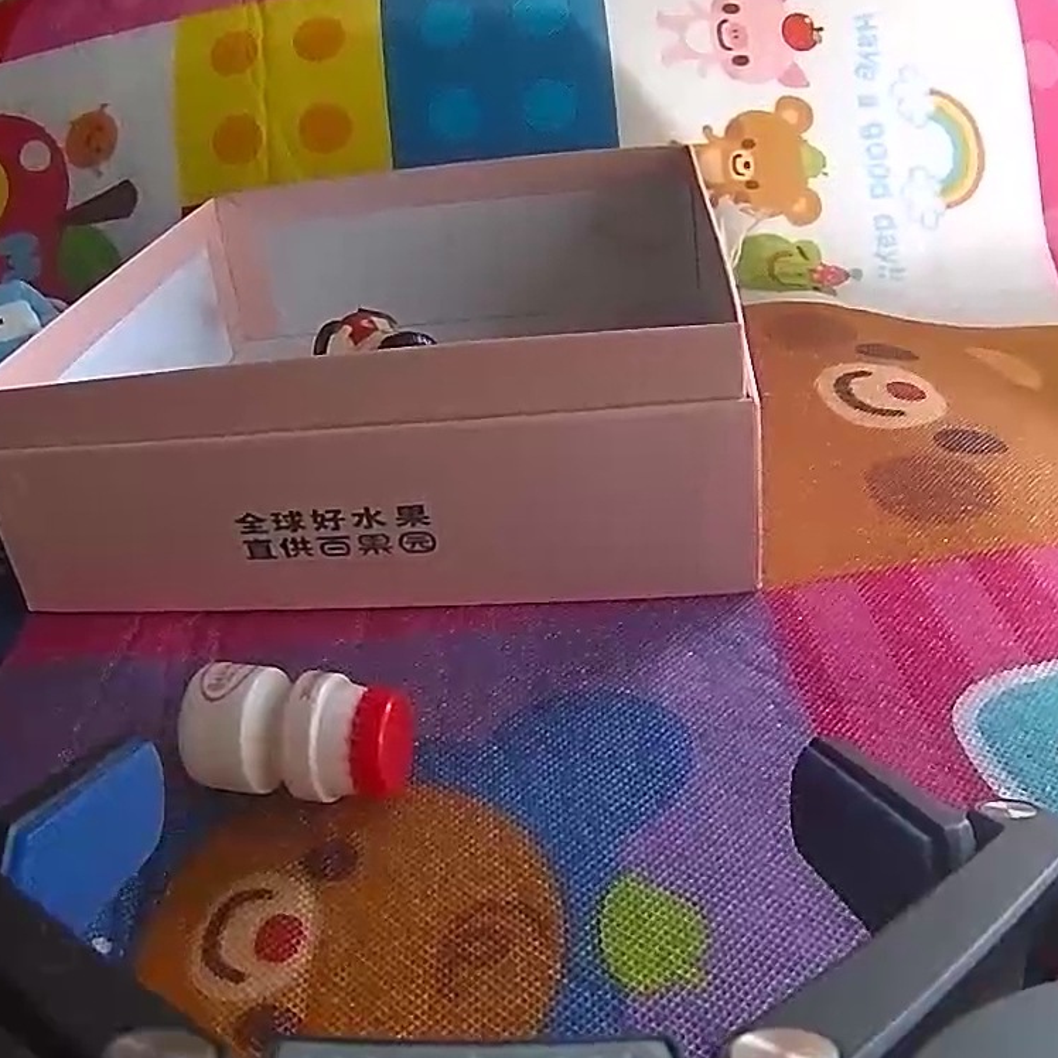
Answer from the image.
* **the small white bottle at (320, 739) end-to-end length:** 46 mm
* **the small white bottle at (320, 739) measured width:** 22 mm
* **which nearer the red cap at (384, 713) or the pink cardboard box at (171, 451):** The red cap
* **direct distance the pink cardboard box at (171, 451)–the small white bottle at (320, 739):** 88 mm
* **the small white bottle at (320, 739) distance to camera:** 193 mm
